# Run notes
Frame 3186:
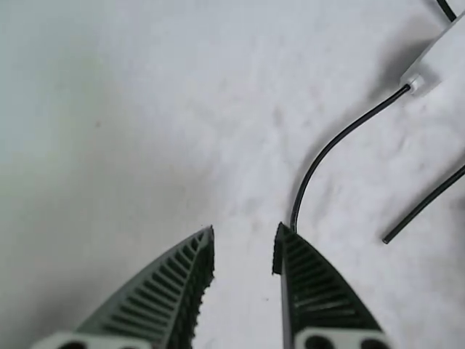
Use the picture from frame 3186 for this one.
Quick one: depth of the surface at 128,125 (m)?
0.200 meters
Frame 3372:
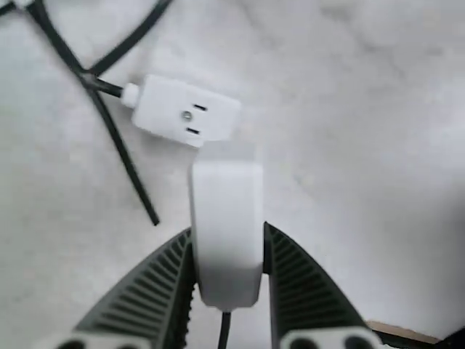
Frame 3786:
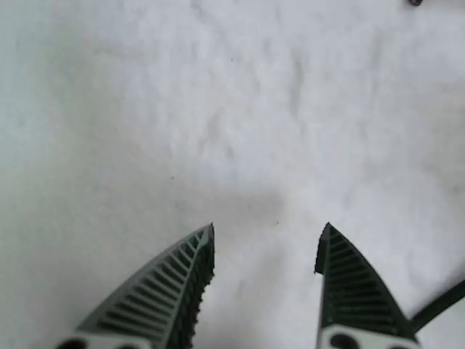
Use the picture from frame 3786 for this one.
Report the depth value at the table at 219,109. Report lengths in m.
0.151 meters
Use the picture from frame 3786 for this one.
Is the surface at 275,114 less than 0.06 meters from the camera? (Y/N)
N
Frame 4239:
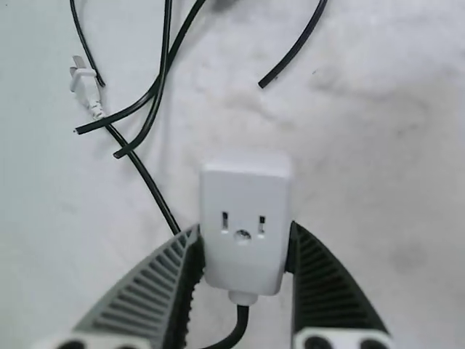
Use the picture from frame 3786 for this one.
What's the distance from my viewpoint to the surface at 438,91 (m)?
0.133 meters
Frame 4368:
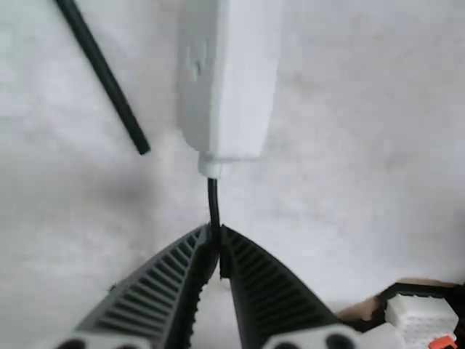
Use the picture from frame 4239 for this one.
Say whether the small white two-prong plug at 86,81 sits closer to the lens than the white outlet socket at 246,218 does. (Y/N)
N
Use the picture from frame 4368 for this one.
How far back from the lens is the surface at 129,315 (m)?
0.083 meters
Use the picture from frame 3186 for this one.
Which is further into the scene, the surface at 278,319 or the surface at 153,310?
The surface at 278,319
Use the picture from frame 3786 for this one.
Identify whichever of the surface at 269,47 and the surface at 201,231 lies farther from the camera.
The surface at 269,47
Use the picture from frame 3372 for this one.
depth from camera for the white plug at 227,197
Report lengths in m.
0.098 meters
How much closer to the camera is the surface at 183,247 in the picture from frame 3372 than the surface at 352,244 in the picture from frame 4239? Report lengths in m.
0.062 meters
